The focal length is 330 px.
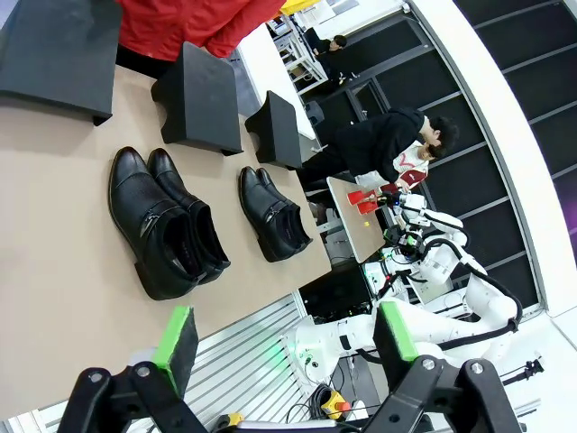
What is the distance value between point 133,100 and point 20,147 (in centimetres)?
30.5

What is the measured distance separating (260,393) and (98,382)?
83.1 centimetres

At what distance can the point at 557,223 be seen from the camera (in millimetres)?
3096

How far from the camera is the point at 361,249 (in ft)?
6.891

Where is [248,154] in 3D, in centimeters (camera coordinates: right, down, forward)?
(-12.1, -20.4, 98.2)

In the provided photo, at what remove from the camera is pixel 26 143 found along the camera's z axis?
36.1 centimetres

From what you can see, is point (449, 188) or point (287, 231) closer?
point (287, 231)

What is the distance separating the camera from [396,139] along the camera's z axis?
2106 millimetres

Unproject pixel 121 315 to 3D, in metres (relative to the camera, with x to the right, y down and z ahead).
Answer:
(-0.245, 0.138, 0.424)

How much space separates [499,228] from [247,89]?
3.839 meters

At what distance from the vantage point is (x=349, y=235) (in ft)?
6.549

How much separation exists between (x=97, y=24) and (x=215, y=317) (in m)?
0.584

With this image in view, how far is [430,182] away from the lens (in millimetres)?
4097

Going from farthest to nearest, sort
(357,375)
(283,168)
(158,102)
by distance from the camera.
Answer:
(357,375)
(283,168)
(158,102)

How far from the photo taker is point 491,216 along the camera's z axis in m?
3.696

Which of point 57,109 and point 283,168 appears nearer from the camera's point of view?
point 57,109

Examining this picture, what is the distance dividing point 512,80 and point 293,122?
3.899 meters

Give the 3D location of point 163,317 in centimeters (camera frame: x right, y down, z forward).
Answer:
(-20.3, 15.6, 49.3)

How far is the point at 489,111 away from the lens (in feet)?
11.440

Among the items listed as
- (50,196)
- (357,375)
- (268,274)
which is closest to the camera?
(50,196)

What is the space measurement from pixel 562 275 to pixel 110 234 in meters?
4.609

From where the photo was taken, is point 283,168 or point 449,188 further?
point 449,188

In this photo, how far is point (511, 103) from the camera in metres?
3.329
